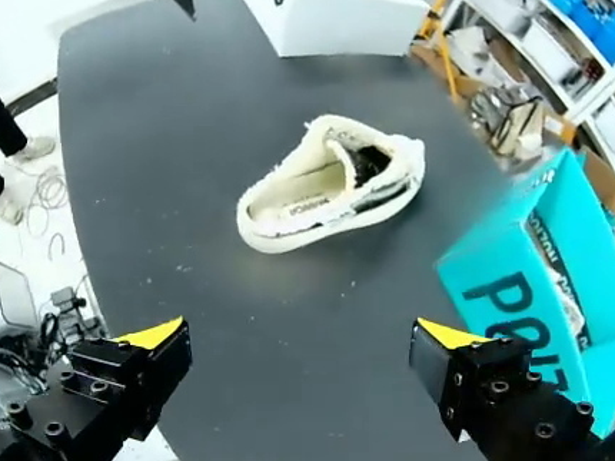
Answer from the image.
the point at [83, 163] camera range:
31 centimetres.
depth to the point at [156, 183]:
33 centimetres.
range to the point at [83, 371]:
6 centimetres.
